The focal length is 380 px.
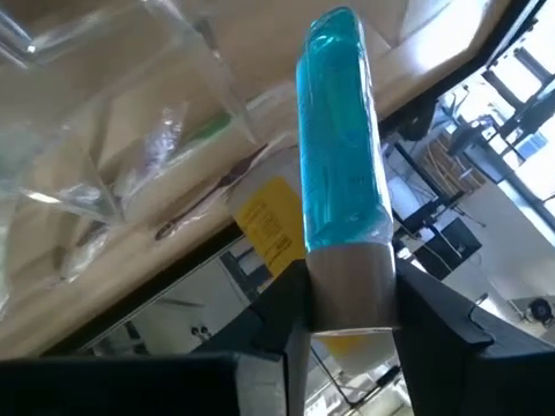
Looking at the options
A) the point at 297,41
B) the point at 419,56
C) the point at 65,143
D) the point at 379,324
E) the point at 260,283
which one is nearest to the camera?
the point at 379,324

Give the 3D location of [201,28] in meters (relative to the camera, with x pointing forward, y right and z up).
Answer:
(0.179, -0.035, 0.084)

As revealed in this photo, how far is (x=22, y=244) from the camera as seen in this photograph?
22.7 cm

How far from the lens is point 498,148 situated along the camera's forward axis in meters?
3.748

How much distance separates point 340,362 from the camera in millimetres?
339

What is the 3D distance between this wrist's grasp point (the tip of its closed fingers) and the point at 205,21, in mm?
137

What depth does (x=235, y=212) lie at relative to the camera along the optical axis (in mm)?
378

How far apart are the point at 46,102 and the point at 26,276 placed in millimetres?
145

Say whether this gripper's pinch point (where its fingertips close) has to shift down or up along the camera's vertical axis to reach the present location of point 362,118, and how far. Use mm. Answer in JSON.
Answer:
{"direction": "up", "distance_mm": 40}

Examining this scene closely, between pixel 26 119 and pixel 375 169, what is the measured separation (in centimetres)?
15.2

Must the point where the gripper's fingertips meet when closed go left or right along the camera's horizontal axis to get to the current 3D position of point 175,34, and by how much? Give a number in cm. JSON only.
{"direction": "left", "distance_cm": 6.8}

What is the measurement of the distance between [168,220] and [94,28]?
19.8 cm

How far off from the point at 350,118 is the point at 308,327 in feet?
0.161

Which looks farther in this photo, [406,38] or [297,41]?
[406,38]

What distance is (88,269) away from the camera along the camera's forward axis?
12.27 inches

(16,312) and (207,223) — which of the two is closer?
(16,312)

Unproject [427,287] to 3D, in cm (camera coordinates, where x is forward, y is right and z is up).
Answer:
(8.1, 3.4, -1.8)

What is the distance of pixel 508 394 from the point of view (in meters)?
0.046

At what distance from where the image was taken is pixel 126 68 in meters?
0.174

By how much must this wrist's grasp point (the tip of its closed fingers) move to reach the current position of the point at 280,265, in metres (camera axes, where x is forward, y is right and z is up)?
(0.249, -0.019, -0.036)

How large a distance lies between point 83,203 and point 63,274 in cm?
8.5

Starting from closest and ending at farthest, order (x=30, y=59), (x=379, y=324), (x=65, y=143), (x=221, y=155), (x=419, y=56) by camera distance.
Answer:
1. (x=379, y=324)
2. (x=30, y=59)
3. (x=65, y=143)
4. (x=221, y=155)
5. (x=419, y=56)

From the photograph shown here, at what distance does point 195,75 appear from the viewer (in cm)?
20.3

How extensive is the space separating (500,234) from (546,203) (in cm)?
62.2

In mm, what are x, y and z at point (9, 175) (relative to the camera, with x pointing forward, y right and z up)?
(182, -120, 15)

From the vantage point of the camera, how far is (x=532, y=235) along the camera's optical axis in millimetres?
4014

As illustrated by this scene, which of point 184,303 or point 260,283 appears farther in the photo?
point 184,303
